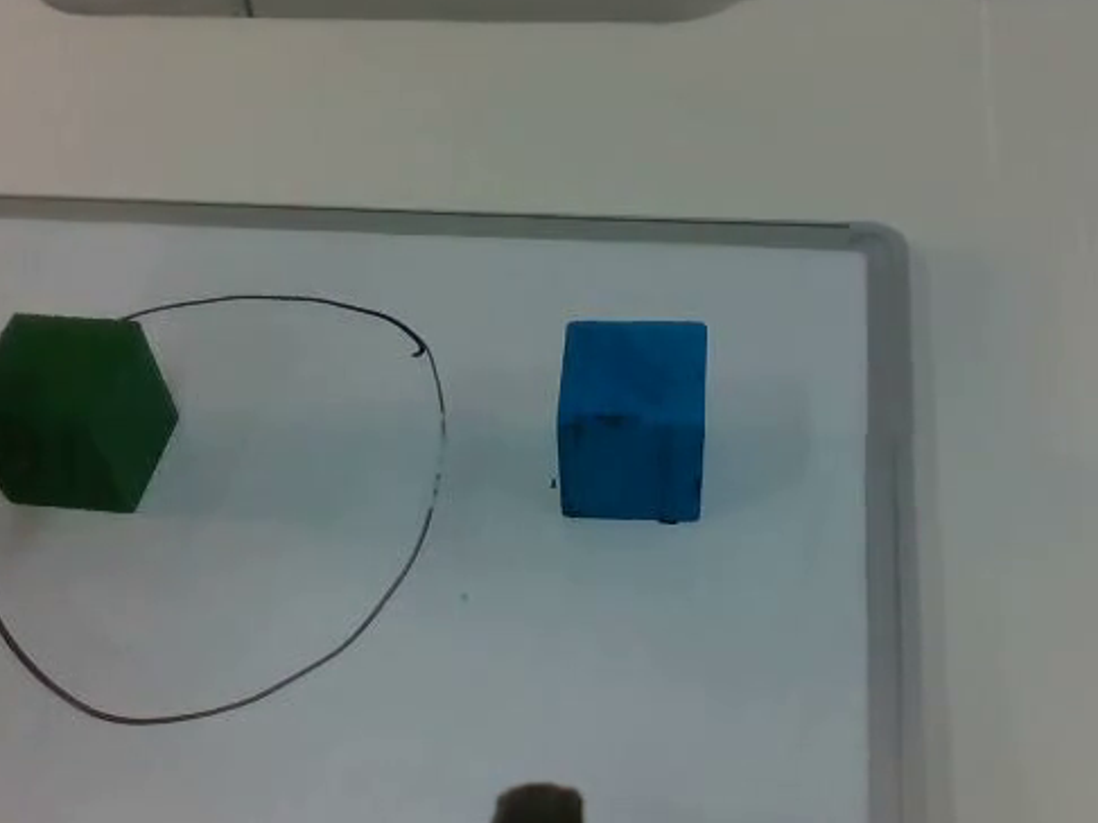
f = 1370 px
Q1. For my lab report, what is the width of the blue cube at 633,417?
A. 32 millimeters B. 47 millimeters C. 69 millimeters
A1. B. 47 millimeters

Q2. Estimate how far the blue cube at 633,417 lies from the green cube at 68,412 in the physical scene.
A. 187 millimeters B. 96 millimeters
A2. A. 187 millimeters

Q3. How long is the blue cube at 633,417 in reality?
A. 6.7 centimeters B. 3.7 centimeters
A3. A. 6.7 centimeters

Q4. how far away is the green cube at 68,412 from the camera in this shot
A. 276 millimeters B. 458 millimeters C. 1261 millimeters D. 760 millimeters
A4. B. 458 millimeters

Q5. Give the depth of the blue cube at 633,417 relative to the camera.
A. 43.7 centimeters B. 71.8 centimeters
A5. A. 43.7 centimeters

